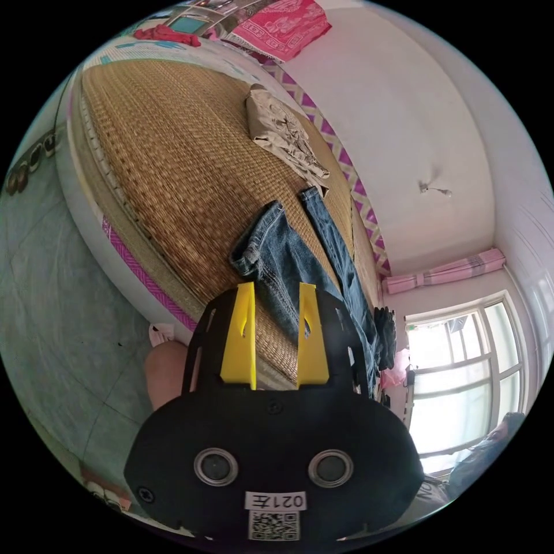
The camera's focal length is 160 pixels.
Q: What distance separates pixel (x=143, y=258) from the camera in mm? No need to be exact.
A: 136 mm
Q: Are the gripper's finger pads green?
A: No, they're yellow.
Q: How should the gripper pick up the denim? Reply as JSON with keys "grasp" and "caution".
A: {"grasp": "pinch a fold of the cloth between the jaws", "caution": "lift slowly so it does not drag or snag on the woven mat"}
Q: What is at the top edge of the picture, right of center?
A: It is a bright pink bag or piece of packaging with pale printing on it.
